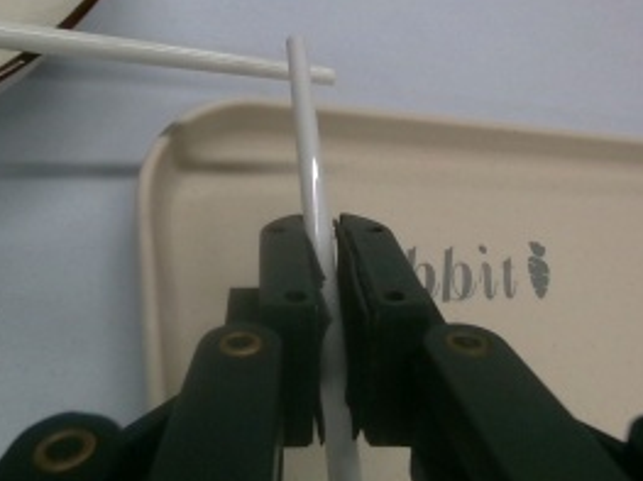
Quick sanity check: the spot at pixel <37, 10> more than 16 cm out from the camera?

No.

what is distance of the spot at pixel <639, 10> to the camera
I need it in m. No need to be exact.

0.31 m.

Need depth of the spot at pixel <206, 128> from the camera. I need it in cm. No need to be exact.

14 cm.

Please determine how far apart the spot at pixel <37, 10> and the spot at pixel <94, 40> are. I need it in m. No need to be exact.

0.04 m.

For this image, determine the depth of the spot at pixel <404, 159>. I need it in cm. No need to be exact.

18 cm.

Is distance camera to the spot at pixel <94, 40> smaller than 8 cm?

No.

